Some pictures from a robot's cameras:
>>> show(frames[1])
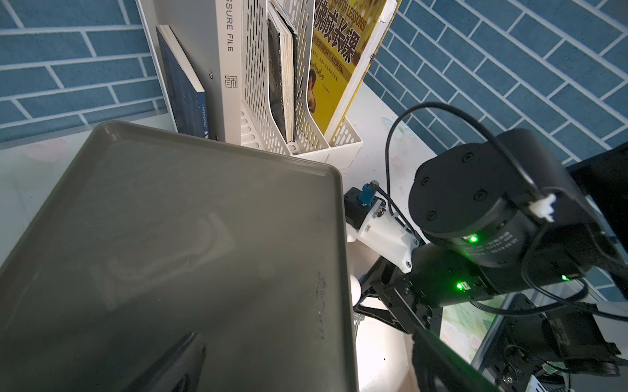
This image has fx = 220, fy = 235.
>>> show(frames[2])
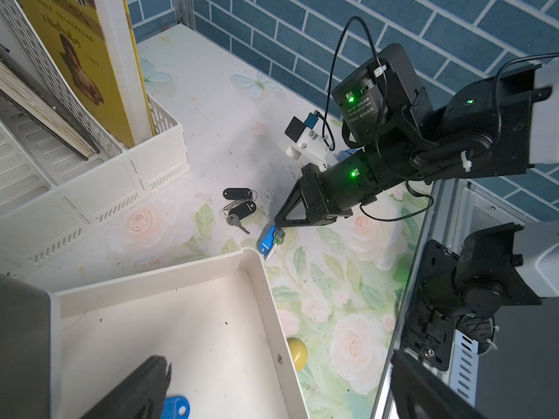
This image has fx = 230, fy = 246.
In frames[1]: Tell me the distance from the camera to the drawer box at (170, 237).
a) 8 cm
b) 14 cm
b
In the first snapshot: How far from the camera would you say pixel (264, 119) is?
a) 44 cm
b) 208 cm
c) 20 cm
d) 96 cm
a
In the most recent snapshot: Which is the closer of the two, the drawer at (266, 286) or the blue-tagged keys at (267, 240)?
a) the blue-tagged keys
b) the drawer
b
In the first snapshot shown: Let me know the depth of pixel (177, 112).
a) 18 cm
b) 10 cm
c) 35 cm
c
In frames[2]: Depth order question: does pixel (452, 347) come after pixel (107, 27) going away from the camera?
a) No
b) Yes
b
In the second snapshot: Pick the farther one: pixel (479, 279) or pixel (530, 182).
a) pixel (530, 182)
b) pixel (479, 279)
a
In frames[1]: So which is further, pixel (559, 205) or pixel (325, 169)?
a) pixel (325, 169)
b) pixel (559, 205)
a
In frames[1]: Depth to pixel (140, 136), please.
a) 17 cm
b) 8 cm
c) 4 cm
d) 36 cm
a
